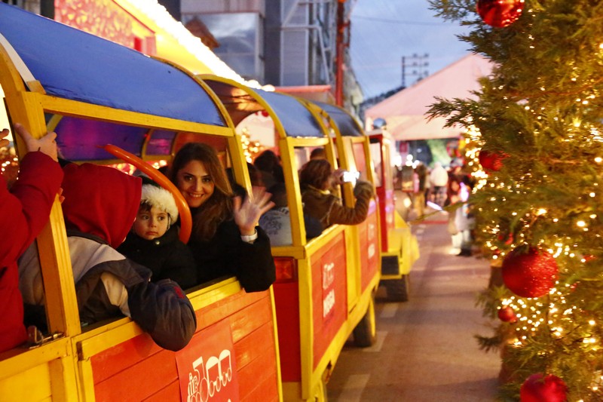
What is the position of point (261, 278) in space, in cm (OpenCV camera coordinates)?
(-20, 38, 361)

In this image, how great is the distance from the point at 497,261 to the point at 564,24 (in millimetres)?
4559

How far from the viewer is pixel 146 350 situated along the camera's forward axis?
8.70 ft

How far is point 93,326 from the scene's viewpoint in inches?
94.7

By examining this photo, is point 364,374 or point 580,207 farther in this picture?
point 364,374

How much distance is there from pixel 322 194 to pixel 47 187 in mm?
3816

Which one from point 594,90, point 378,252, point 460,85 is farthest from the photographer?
point 460,85

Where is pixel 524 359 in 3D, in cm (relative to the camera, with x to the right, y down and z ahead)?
(89, 63, 291)

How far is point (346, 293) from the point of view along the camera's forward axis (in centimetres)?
611

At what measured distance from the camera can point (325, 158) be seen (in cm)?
635

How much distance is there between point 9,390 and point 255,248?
1682 mm

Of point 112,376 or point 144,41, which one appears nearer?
point 112,376

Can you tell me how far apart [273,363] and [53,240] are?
1.99 meters

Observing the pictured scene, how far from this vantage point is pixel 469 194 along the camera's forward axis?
241cm

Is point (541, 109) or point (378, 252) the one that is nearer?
point (541, 109)

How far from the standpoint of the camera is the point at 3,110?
5.78 metres

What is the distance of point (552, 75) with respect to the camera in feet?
8.38

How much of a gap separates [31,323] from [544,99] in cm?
193

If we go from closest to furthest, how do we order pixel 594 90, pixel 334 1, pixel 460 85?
1. pixel 594 90
2. pixel 460 85
3. pixel 334 1

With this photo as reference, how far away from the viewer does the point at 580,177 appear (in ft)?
7.23

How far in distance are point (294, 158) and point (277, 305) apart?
95cm

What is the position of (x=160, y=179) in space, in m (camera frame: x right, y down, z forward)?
(-0.62, -0.10, 3.21)

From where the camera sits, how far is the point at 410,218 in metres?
22.8
